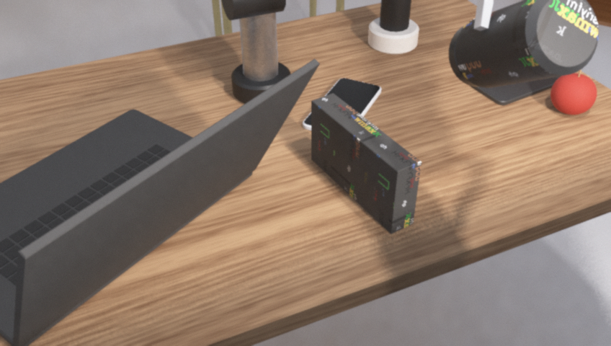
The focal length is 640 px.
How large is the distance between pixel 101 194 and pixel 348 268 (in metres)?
0.322

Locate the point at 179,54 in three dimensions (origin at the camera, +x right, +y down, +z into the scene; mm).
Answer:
(-217, -205, 1098)

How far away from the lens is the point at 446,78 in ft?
3.377

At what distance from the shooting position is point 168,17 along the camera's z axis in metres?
2.718

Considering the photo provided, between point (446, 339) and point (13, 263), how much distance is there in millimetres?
992

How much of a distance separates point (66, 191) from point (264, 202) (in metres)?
0.247

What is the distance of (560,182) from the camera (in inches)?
32.29

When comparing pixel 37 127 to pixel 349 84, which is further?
pixel 349 84

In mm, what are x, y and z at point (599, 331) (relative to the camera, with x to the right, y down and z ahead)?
(659, 355, 1427)

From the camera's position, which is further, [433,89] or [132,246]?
[433,89]

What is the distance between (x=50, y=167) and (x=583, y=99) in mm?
739

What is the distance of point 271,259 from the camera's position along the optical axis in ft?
2.352

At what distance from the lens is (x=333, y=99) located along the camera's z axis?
0.803 metres

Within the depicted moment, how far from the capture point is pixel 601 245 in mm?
1638

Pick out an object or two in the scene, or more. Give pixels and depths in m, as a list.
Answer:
- box [364,162]: 0.741 m
- jar [525,43]: 0.492 m
- laptop [123,211]: 0.538 m

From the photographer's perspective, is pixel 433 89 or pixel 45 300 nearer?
pixel 45 300

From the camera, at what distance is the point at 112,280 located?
69.0 cm

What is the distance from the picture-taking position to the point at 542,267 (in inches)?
62.21
